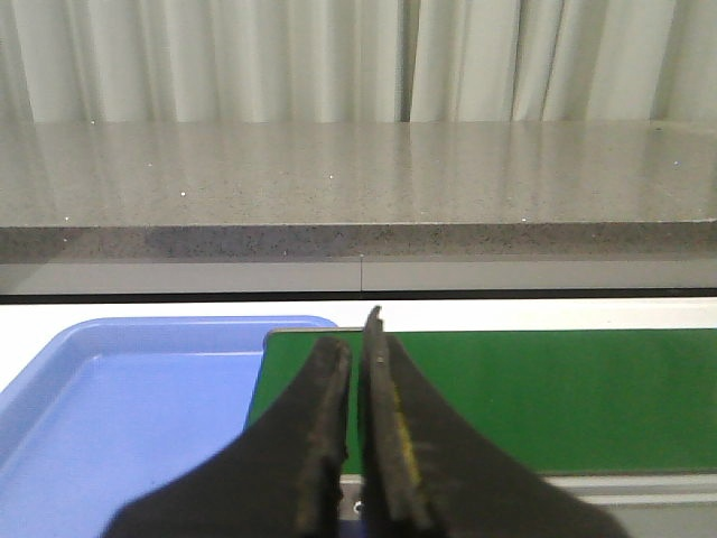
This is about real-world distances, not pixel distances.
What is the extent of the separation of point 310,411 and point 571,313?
1.858 feet

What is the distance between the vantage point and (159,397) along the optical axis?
1.543ft

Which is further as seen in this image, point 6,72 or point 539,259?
point 6,72

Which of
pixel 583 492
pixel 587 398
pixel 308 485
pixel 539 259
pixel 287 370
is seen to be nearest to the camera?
pixel 308 485

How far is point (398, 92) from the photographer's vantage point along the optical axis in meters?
1.127

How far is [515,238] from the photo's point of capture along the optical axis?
59.6 cm

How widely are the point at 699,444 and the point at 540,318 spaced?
0.269m

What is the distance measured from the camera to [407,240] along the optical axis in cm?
59.9

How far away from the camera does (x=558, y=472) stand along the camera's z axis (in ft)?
0.997

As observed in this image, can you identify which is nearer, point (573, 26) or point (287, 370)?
point (287, 370)

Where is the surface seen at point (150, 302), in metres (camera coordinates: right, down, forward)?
(-0.239, 0.066, 0.633)

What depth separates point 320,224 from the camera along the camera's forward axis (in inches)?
23.36

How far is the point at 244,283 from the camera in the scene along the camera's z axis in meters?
0.623

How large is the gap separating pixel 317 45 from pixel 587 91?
1.857ft

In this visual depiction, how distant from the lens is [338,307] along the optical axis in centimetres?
61.1

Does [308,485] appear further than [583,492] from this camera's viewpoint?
No

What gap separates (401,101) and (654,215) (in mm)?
651

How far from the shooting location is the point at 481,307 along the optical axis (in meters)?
0.611

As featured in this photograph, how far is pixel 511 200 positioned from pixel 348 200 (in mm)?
201

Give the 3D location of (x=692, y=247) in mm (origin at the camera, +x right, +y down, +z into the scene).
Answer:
(359, 3, 596)

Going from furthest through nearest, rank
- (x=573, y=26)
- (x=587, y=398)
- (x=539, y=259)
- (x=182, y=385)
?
(x=573, y=26) > (x=539, y=259) > (x=182, y=385) > (x=587, y=398)

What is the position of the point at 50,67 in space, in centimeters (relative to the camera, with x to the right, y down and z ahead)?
(-61.5, -35.1, 110.5)

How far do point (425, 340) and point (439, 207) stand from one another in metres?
0.251
